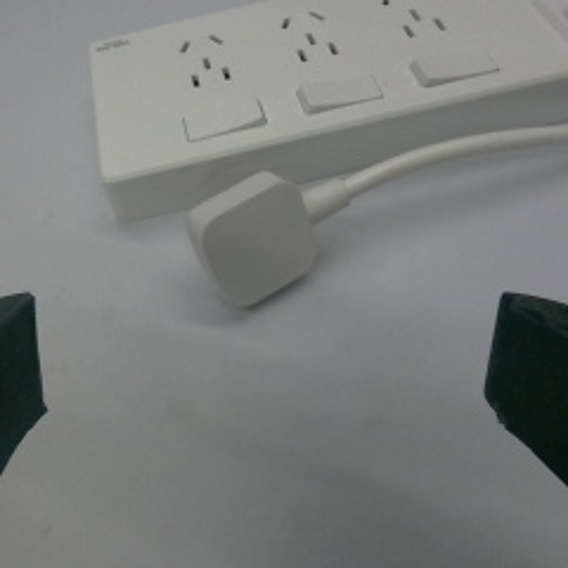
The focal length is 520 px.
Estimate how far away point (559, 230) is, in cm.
17.9
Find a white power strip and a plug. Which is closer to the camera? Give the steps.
White power strip: pixel (294, 88), depth: about 19.5 cm
Plug: pixel (252, 223), depth: about 15.8 cm
Depths: 15.8 < 19.5
Closer to the camera: plug
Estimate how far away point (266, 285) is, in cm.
17.0
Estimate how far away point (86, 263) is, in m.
0.196
